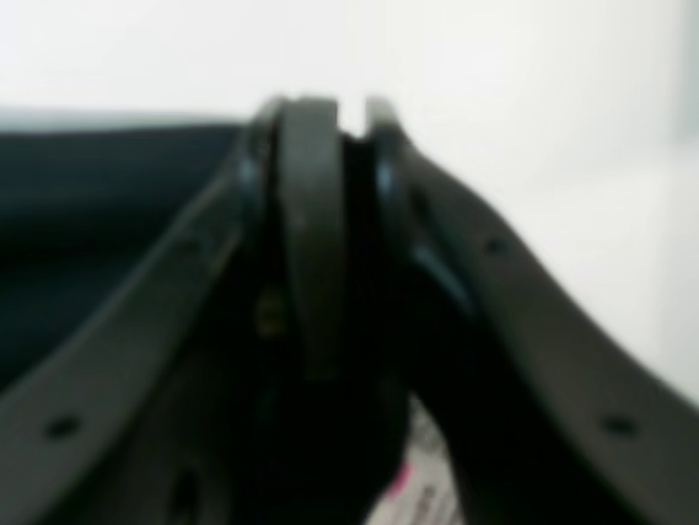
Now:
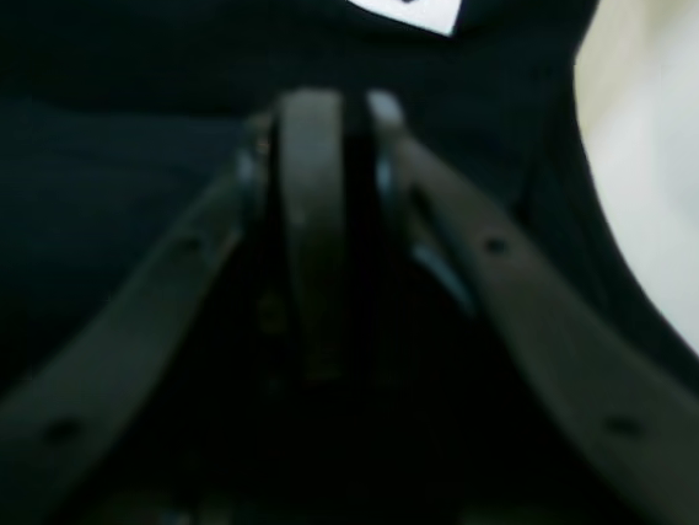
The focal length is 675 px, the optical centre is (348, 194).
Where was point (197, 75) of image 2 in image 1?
out of view
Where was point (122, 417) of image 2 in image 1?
on the gripper
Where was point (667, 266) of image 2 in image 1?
out of view
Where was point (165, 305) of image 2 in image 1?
on the gripper
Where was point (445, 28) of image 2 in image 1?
out of view
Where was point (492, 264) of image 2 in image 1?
on the gripper
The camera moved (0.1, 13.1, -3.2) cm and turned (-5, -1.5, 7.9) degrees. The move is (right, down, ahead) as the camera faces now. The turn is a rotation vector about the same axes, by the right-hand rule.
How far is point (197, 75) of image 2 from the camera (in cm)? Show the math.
Same point in image 1: out of view, so can't triangulate
Depth ≈ 17.7 cm
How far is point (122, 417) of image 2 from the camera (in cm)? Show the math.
Same point in image 1: it moves with the camera, so can't triangulate
Depth ≈ 5.8 cm
